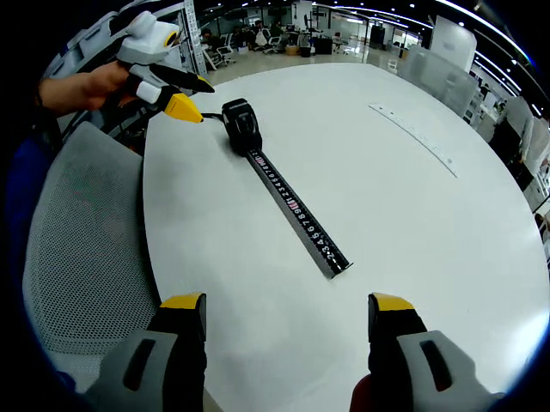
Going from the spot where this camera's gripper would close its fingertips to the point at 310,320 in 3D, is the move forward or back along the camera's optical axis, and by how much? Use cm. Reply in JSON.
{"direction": "forward", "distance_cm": 4.5}

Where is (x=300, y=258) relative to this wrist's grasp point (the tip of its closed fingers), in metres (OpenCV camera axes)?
(0.018, -0.006, 0.082)

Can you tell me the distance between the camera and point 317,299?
0.597ft

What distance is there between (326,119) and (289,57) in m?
4.516

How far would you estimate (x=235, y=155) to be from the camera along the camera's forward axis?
0.300 meters

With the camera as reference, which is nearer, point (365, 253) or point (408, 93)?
point (365, 253)

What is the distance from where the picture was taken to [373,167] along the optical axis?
0.901 ft

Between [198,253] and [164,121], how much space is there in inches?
17.97

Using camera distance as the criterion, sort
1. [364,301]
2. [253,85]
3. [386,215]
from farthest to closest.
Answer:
[253,85], [386,215], [364,301]

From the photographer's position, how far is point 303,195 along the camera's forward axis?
251 mm

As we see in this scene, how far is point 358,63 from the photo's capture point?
679 mm

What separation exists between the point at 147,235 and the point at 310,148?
0.307 m

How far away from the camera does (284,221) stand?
0.763ft

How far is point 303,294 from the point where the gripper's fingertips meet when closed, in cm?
7.1

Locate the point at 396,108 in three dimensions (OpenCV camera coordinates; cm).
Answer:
(34.3, -30.8, 40.1)

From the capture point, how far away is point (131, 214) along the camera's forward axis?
0.252 meters

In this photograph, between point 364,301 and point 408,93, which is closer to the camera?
point 364,301

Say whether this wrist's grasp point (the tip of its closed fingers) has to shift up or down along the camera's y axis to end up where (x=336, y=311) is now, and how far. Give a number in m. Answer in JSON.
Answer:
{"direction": "down", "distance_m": 0.049}

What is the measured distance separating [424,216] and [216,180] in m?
0.338

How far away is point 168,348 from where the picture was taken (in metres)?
0.045

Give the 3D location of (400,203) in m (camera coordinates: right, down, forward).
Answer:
(0.183, -0.012, 0.238)

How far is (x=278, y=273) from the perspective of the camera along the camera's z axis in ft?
0.654

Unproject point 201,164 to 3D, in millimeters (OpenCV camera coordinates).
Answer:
(-143, -84, 296)

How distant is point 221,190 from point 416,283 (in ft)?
1.008

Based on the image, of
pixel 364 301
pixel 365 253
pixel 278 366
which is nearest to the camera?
pixel 278 366

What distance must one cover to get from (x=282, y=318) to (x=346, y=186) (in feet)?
0.649

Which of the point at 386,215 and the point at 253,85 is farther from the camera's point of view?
the point at 253,85
